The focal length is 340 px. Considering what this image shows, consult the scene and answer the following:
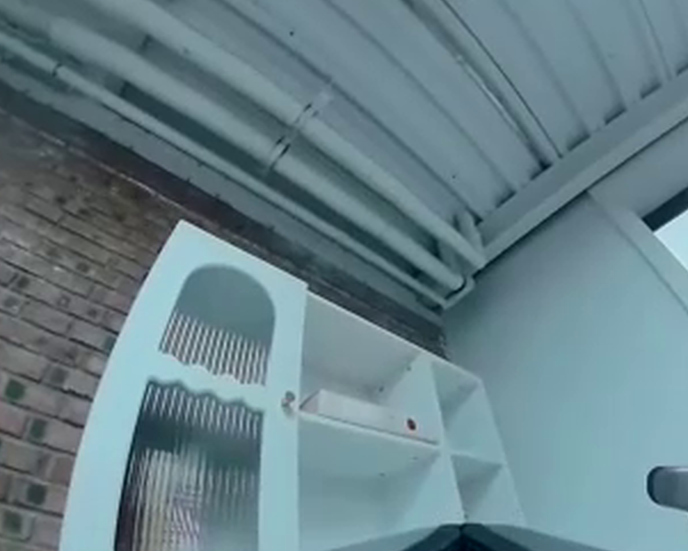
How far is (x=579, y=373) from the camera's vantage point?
1.028 m

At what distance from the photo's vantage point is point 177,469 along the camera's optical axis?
440mm

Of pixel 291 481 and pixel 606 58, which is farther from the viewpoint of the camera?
pixel 606 58

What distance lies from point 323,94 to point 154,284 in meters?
0.887

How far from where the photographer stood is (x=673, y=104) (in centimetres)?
110.9

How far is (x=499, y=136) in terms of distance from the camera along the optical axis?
5.041ft

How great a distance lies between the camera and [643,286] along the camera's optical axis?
98.1 centimetres

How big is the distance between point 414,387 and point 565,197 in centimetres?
125.9

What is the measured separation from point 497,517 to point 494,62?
5.657 ft

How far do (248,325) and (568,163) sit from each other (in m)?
1.643

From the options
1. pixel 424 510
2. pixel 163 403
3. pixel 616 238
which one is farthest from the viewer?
pixel 616 238

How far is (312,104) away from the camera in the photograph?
1185 millimetres

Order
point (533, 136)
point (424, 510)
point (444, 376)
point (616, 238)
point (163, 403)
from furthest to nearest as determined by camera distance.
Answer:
point (533, 136)
point (616, 238)
point (444, 376)
point (424, 510)
point (163, 403)

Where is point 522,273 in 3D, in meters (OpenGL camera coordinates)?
(0.851, 0.041, -1.539)

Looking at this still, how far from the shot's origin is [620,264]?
1.113 metres

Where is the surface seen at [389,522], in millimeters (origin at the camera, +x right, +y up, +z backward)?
(85, -621, -729)

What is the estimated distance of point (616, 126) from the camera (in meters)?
1.335

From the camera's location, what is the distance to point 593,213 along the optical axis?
135.9cm

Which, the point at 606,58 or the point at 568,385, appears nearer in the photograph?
the point at 568,385

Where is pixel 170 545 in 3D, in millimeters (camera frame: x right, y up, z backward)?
(-265, -343, -382)

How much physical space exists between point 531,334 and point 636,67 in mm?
1410

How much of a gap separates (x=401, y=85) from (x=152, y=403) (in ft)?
4.826
